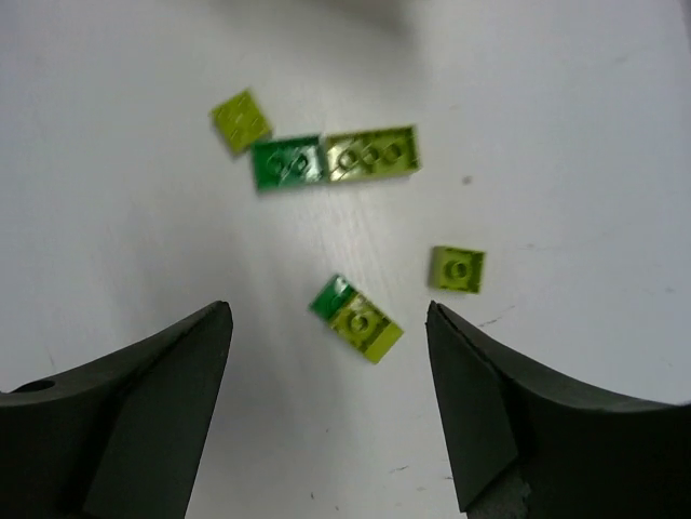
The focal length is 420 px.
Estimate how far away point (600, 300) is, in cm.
34.7
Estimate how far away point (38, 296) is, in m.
0.287
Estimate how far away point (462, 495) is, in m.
0.107
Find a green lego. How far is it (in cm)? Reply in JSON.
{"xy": [378, 154], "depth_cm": 29.6}
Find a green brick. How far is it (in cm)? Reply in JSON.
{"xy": [457, 267], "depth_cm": 31.0}
